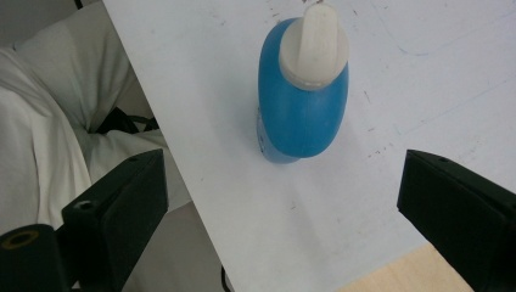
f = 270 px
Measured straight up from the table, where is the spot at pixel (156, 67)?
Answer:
0.0 cm.
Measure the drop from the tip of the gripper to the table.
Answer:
19.6 cm.
